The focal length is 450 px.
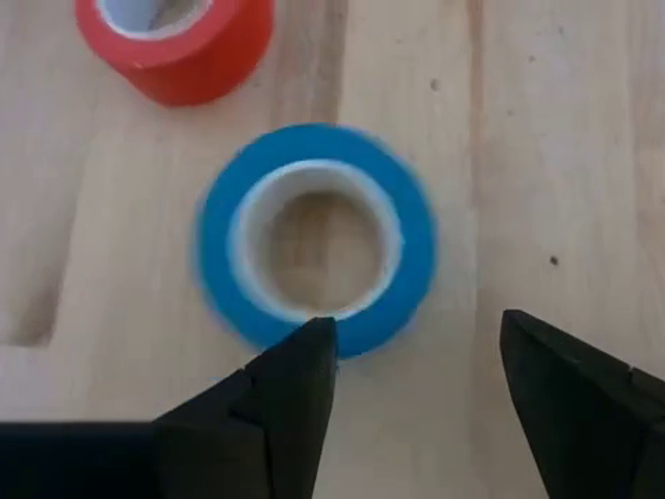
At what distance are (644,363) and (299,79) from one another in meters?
0.143

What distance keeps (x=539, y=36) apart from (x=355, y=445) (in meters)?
0.145

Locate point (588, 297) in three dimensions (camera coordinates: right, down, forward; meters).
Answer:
(0.076, 0.014, 0.126)

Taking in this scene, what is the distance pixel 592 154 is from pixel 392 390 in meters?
0.096

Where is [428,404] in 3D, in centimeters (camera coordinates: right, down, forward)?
(2.9, 4.6, 13.1)

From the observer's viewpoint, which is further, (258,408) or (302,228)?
(302,228)

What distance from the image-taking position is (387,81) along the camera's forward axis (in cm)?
15.3

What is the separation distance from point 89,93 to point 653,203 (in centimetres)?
20.2

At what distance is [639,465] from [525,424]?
3.5cm

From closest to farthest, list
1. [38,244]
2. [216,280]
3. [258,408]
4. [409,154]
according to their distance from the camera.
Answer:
[258,408], [216,280], [409,154], [38,244]

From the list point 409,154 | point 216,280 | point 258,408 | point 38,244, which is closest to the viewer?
point 258,408

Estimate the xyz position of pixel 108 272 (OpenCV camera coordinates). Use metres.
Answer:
(-0.078, 0.008, 0.164)

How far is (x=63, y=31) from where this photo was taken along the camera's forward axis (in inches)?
7.43

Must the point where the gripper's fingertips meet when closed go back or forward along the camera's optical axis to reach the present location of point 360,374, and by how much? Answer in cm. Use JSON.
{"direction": "forward", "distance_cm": 3.0}

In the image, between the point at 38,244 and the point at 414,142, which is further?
the point at 38,244

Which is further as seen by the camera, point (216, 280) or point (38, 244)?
point (38, 244)

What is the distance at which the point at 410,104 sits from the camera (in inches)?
5.89

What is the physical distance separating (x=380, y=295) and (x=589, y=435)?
6.1 centimetres

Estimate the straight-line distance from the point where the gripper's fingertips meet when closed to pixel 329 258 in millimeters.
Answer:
47

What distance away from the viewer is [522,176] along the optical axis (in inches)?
5.37

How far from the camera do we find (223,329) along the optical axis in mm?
150

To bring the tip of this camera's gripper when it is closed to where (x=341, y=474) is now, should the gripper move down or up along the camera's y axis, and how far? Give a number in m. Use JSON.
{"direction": "down", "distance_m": 0.048}

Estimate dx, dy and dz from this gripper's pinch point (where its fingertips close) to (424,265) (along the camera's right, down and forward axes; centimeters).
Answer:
(0.4, -1.5, 1.1)

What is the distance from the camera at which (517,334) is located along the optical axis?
9.0 centimetres

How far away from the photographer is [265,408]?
0.062 meters

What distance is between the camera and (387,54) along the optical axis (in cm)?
15.5

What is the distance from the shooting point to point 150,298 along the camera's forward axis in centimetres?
15.8
